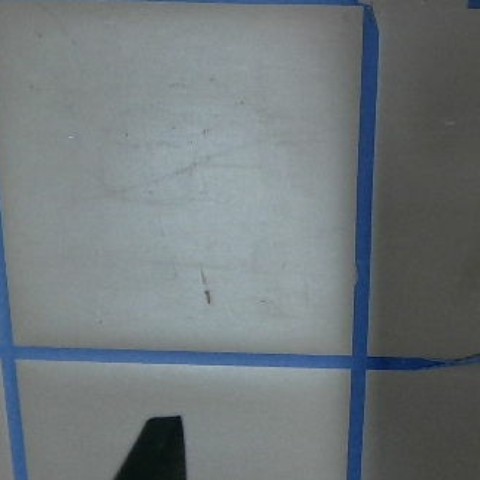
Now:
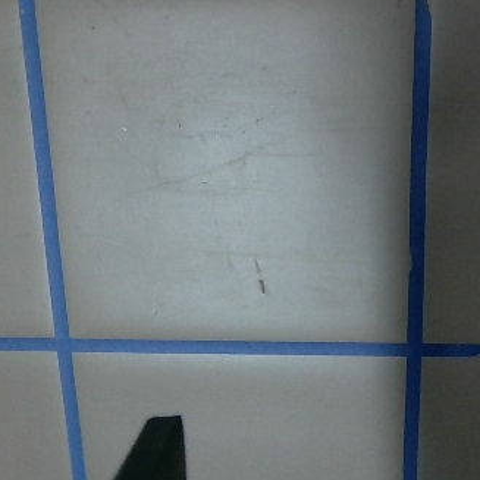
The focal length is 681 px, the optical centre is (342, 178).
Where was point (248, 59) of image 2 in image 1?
[196, 69]
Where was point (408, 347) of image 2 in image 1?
[353, 359]
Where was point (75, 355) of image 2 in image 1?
[19, 363]
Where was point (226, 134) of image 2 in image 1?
[173, 144]
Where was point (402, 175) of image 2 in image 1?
[349, 188]
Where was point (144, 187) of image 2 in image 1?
[90, 195]
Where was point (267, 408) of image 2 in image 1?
[213, 419]
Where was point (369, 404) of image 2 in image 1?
[314, 416]
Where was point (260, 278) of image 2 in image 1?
[206, 288]
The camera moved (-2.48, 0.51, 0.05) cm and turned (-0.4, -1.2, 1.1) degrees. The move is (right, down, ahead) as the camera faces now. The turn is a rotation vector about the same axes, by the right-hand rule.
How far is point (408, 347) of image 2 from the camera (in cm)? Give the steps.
Match in image 1: (353, 359)
Lens distortion: small
Without the rotation = (353, 359) rotated by (0.4, 1.2, -1.1) degrees = (371, 354)
Shift in x = 371 - 408 = -37 px
Pixels from centre = 371 - 342 = 29 px
Depth = (focal length * move right - pixels from centre * move ahead) / shift = (681 * (-2.48) - 29 * 0.05) / (-37) = (-1688.88 - 1.45) / (-37) = -1690.33 / (-37) = 45.7 cm
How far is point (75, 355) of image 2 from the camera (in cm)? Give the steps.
Match in image 1: (19, 363)
Lens distortion: small
Without the rotation = (19, 363) rotated by (0.4, 1.2, -1.1) degrees = (40, 362)
Shift in x = 40 - 75 = -35 px
Pixels from centre = 40 - 342 = -302 px
Depth = (focal length * move right - pixels from centre * move ahead) / shift = (681 * (-2.48) - (-302) * 0.05) / (-35) = (-1688.88 - (-15.1)) / (-35) = -1673.78 / (-35) = 47.8 cm
